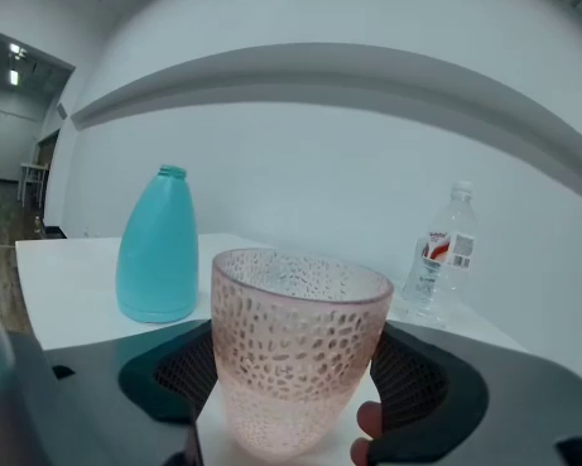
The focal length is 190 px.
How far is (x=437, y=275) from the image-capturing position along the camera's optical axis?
21.9cm

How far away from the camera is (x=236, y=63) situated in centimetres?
64.1

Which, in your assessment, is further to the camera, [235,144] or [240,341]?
[235,144]

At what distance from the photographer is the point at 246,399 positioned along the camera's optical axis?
0.065m

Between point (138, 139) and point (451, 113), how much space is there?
1.605 meters

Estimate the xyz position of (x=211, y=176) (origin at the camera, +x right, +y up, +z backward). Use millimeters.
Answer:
(-341, 241, -766)

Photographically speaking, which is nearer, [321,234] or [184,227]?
[184,227]

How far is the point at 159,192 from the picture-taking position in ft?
0.468

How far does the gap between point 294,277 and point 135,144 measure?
1427 mm

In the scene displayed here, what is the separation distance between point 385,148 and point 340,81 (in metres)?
0.319

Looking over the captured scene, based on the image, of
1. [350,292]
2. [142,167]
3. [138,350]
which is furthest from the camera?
[142,167]

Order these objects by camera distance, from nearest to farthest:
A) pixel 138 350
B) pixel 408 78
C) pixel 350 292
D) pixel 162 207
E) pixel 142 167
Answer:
1. pixel 138 350
2. pixel 350 292
3. pixel 162 207
4. pixel 408 78
5. pixel 142 167

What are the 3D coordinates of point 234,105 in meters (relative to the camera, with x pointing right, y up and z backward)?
(-0.252, 0.556, -0.726)

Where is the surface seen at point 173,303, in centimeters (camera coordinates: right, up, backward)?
(-10.3, -6.2, -14.9)

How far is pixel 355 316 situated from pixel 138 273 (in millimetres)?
169

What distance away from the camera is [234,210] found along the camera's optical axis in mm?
736

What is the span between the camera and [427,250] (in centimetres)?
24.5

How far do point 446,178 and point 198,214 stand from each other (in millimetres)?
962

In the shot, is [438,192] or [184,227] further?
[438,192]

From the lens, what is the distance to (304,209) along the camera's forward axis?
653mm

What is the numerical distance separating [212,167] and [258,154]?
22.0 centimetres

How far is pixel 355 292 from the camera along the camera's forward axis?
9.6 centimetres

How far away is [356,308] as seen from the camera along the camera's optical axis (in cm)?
5.5
